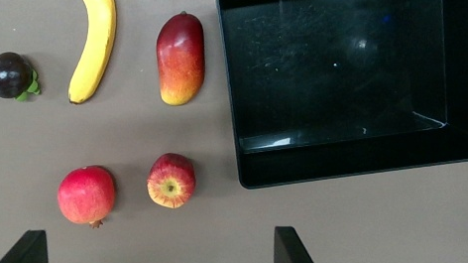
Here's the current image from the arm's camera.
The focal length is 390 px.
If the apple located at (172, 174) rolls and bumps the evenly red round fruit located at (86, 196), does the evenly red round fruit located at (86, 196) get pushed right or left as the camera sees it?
Left.
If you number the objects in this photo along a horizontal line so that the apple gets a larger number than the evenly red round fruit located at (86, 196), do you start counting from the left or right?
Left.
